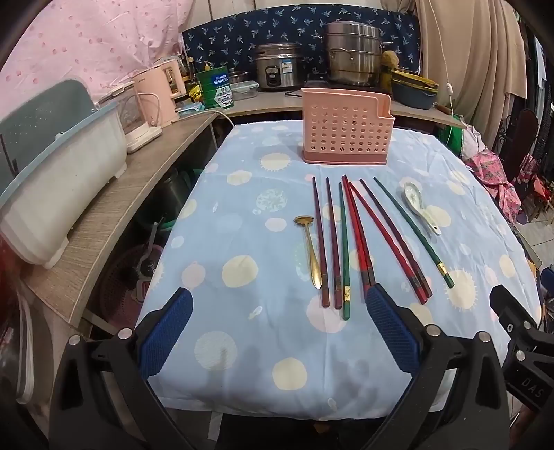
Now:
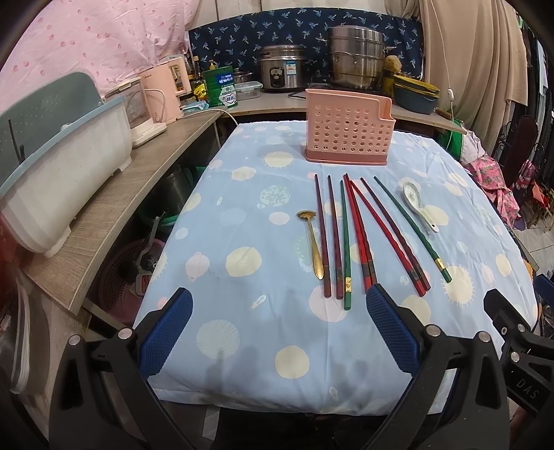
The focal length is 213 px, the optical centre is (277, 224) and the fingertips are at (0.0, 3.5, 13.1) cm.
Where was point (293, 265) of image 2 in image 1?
[290, 273]
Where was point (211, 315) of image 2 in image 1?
[208, 326]
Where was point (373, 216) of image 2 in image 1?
[373, 219]
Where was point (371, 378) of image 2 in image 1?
[370, 387]
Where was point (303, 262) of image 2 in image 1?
[300, 271]
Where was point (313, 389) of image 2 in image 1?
[312, 400]
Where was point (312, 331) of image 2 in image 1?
[311, 342]
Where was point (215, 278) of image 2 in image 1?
[212, 288]
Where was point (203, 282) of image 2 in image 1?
[200, 291]
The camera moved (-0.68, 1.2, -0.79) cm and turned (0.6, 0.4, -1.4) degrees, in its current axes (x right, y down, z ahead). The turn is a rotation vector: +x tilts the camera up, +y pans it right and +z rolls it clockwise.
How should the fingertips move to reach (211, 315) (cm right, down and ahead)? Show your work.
Same point in image 1: (208, 326)
Lens distortion: too large to triangulate
Depth by eye ≈ 21.5 cm
Right of the camera ≈ -7.4 cm
Down from the camera ≈ 10.1 cm
Offset = (right, down, depth) − fingertips = (-7.4, 10.1, 21.5) − (0.0, 3.5, 13.1) = (-7.4, 6.6, 8.4) cm
Is that point where the fingertips would close? no
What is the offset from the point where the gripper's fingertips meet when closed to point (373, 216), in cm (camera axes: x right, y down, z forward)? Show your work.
Same point in image 1: (373, 219)
Lens distortion: small
Corrected for the turn = (373, 219) rotated by (-0.6, -0.4, 1.4) degrees = (371, 224)
Parallax in y = 224 − 216 = 8 px, too small to triangulate
Depth by eye ≈ 30.4 cm
Right of the camera ≈ 14.8 cm
Down from the camera ≈ -1.3 cm
Offset = (right, down, depth) − fingertips = (14.8, -1.3, 30.4) − (0.0, 3.5, 13.1) = (14.8, -4.8, 17.3) cm
Is that point where the fingertips would close? no
